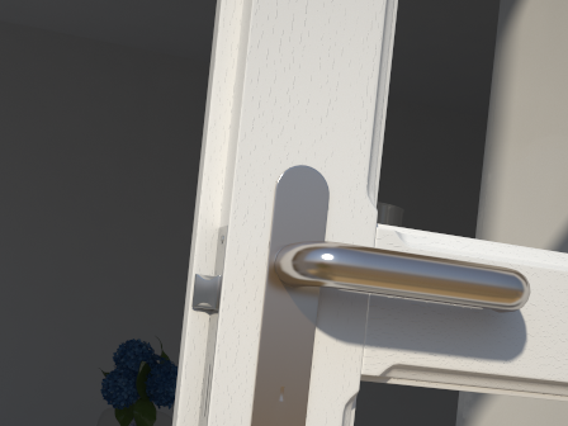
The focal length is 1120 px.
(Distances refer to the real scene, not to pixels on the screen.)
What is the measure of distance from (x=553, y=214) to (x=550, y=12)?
316 millimetres

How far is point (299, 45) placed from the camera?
0.82 metres

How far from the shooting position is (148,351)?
9.74ft

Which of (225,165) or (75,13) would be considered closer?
(225,165)

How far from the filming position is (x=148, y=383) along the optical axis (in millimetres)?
2910

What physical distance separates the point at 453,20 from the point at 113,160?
1976 millimetres

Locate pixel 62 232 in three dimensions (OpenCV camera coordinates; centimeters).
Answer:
(-115, 11, 590)

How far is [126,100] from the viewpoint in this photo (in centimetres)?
608

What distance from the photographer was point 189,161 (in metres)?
6.16

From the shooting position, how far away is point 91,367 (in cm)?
588

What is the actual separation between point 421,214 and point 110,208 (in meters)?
1.81

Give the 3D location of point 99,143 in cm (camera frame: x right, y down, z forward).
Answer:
(-96, -35, 601)

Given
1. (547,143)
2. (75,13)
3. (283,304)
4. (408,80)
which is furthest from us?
(408,80)

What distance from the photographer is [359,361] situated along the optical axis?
808mm

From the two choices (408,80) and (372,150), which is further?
(408,80)

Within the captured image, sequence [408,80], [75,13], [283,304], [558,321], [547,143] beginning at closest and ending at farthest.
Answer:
[283,304] → [558,321] → [547,143] → [75,13] → [408,80]

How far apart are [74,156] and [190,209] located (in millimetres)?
670

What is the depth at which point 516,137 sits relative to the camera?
1749 millimetres

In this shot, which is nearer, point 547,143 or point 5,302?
point 547,143

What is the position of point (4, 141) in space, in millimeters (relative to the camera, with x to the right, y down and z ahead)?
(-1419, -355, 5851)

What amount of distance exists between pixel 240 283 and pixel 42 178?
5253 millimetres

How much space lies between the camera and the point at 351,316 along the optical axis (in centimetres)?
81

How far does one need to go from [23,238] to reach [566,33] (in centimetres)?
454
